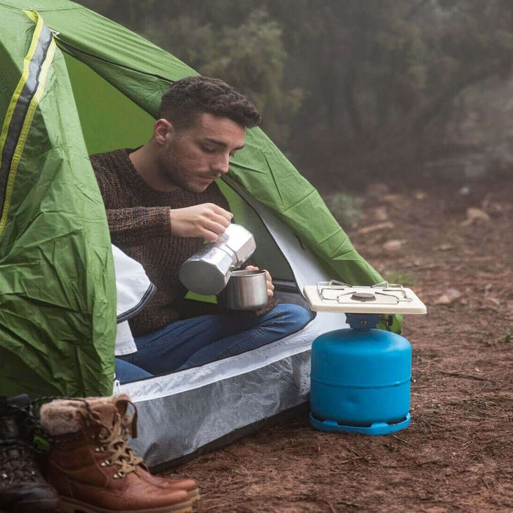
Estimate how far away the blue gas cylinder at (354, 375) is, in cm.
250.3
